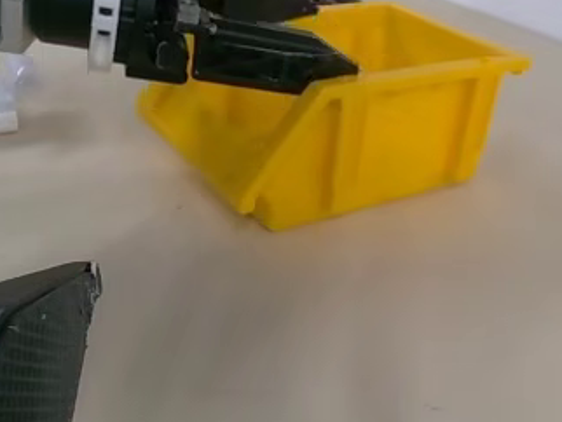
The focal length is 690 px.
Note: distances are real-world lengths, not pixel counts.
straight-line distance the spot at 505,68 to the spot at 74,182: 24.1 centimetres
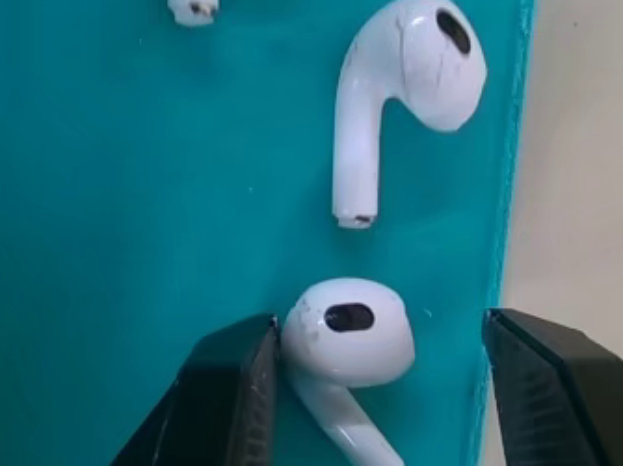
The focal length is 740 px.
straight-line distance the spot at 233,262 to the spot at 281,218: 1.0 centimetres
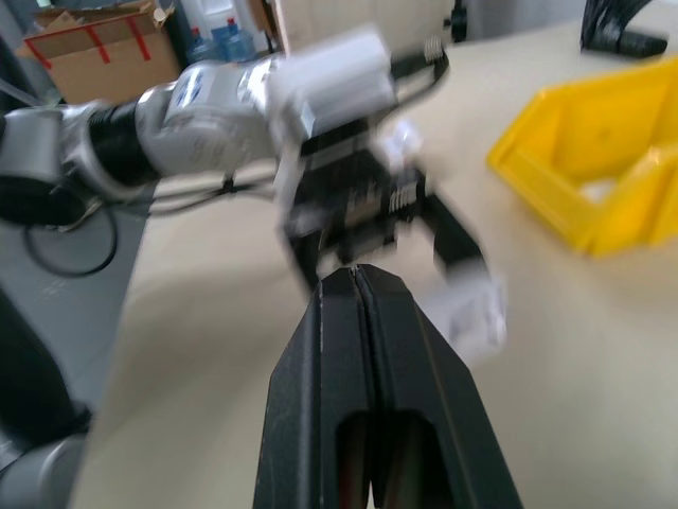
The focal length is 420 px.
straight-line distance the spot at 337,252 to the spot at 368,240: 1.8 centimetres
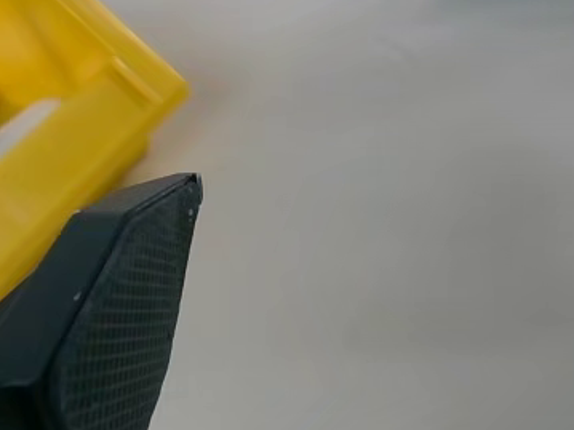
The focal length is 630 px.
straight-line distance the spot at 371,35 to the spot at 71,334: 24.5 centimetres
